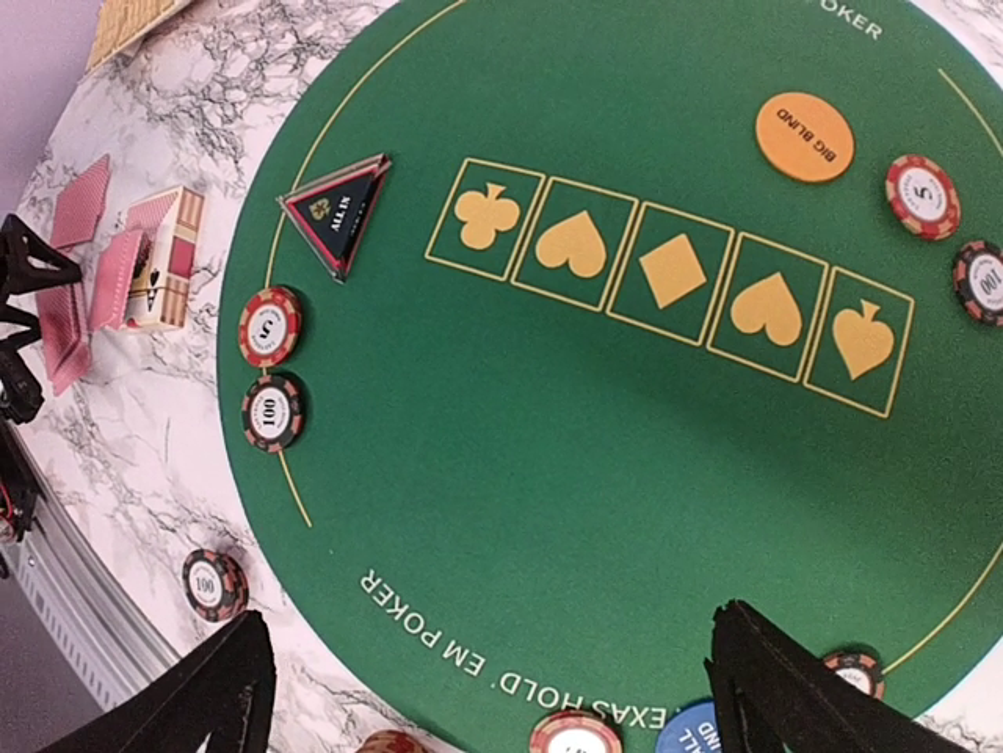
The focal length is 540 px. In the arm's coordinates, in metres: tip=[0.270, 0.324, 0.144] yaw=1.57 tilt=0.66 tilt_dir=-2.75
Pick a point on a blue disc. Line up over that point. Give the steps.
Blue disc: pixel (691, 730)
Spot straight below the gripper: (581, 538)
Error right in the picture ≈ 0.051 m
Error up in the picture ≈ -0.090 m
Picture right, in the arm's axes = (cos(yaw), sin(yaw)) = (cos(1.57), sin(1.57)) = (0.001, 1.000)
Picture up, in the arm's axes = (-sin(yaw), cos(yaw)) = (-1.000, 0.001)
Move = error right · picture right + error up · picture up = 0.051 · (0.001, 1.000) + (-0.090) · (-1.000, 0.001) = (0.090, 0.051) m
Target = tip + move = (0.270, 0.324) + (0.090, 0.051) = (0.360, 0.375) m
Length of the move = √(0.090² + 0.051²) = 0.103 m
Lined up before moving (within 0.02 m)? 0.103 ≥ 0.02, so no
